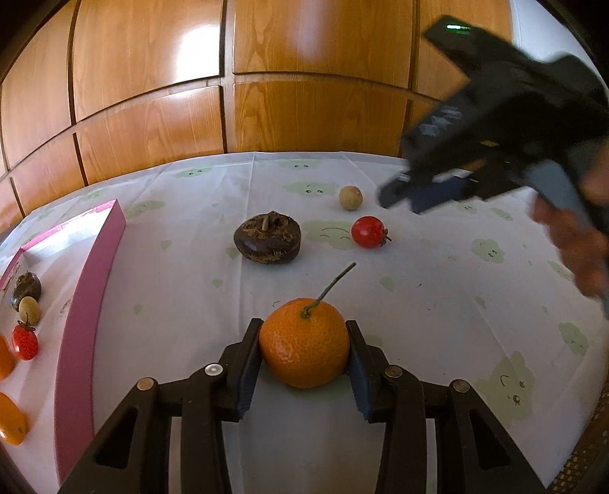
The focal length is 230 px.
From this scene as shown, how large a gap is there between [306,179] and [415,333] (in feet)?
0.80

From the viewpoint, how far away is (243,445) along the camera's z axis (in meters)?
0.08

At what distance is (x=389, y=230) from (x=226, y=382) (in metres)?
0.20

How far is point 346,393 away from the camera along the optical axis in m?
0.10

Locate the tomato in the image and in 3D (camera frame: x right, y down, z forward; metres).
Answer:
(368,232), at (0.052, -0.026, 0.180)

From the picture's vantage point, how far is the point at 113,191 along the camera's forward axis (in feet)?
0.92

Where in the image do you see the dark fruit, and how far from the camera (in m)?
(268,238), 0.157 m

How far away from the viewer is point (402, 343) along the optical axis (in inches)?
4.80

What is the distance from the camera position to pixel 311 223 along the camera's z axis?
8.44 inches

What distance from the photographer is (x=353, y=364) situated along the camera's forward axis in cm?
8.6

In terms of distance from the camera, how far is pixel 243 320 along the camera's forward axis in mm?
129

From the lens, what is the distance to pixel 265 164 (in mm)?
341

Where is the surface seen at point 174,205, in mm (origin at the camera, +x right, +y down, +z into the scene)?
(-148, -69, 233)

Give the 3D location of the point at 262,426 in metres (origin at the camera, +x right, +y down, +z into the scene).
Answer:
(-0.018, 0.071, 0.084)

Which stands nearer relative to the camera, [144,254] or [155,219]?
[144,254]

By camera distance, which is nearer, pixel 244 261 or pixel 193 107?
pixel 244 261

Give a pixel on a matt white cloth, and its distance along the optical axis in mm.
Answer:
(438,304), 145 mm

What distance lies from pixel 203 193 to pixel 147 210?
2.88 inches

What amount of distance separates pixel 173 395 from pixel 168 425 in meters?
0.01

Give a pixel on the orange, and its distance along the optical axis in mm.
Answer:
(305,342), 86 mm

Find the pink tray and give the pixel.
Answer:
(82, 323)

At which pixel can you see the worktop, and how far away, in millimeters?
(438,342), 121 millimeters

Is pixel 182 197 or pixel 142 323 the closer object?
pixel 142 323
